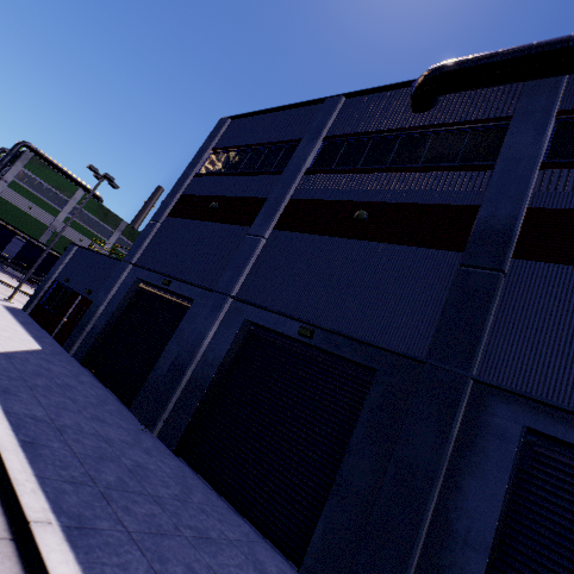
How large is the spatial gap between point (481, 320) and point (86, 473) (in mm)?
8438

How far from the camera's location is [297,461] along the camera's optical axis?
9.89 metres

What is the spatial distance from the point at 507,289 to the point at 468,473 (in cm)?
391

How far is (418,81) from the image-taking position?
12192 mm

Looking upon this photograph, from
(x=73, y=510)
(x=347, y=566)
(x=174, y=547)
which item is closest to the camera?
(x=73, y=510)

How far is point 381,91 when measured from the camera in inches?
580

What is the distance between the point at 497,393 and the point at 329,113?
12512 millimetres

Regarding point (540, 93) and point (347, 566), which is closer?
point (347, 566)

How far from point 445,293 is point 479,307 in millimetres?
937

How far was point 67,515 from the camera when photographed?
573 centimetres

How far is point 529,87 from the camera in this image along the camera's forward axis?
10.7 meters

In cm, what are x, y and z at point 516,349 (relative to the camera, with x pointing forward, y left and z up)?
(809, -469, -123)

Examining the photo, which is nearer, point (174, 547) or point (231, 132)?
point (174, 547)

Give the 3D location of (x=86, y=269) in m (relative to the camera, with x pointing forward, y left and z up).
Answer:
(21.72, 11.58, 1.09)

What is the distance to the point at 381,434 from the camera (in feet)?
28.7

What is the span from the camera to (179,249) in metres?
17.2

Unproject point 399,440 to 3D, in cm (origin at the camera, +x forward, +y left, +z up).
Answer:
(831, -232, -311)

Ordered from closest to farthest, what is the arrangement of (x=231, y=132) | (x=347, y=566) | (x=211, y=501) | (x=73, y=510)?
(x=73, y=510), (x=347, y=566), (x=211, y=501), (x=231, y=132)

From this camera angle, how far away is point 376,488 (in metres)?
8.32

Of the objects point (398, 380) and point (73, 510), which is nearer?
point (73, 510)

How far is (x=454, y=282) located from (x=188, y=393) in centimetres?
860

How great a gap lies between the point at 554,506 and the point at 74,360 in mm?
16986

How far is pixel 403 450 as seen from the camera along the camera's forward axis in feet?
26.8
